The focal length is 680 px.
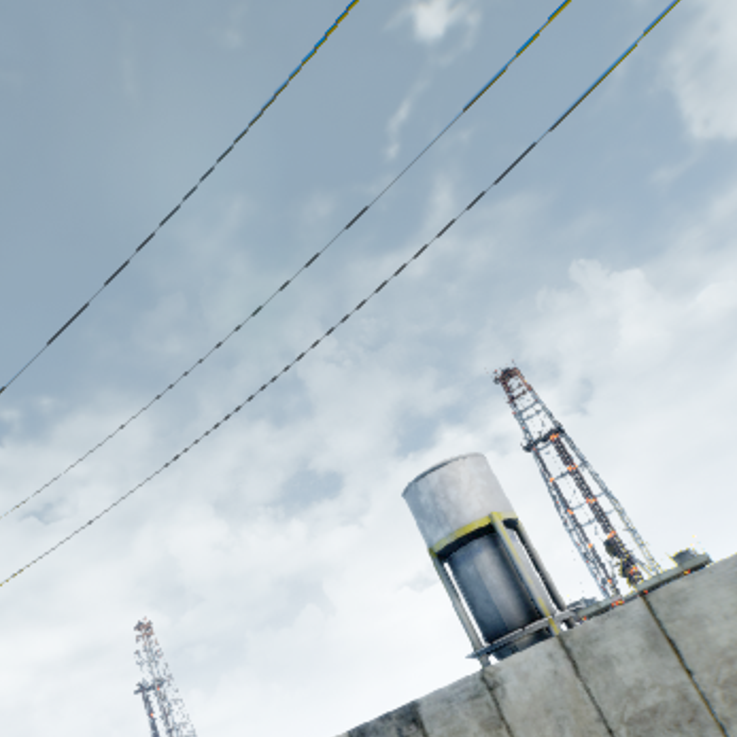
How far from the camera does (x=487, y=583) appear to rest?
89.5 ft

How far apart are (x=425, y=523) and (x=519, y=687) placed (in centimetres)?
2045

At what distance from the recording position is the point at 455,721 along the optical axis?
9146 millimetres

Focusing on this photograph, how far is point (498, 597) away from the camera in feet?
88.4

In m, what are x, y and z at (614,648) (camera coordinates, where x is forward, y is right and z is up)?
(8.44, 3.11, -3.63)

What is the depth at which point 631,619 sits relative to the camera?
8438mm

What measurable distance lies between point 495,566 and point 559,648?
19455mm

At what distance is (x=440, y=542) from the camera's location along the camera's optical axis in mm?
28415

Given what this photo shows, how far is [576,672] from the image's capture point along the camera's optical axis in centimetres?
858

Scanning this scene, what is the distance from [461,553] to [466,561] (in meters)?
0.40

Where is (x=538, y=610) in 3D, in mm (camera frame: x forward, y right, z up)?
(26104, 6623, -9713)

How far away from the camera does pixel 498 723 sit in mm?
8868

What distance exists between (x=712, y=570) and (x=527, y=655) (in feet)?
8.38

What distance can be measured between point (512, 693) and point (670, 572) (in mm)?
64071

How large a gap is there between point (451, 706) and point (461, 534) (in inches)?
747

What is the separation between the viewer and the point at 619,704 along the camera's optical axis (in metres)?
8.24

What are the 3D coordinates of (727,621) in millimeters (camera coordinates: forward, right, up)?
(7952, 4209, -3046)

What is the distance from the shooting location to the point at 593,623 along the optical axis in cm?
864
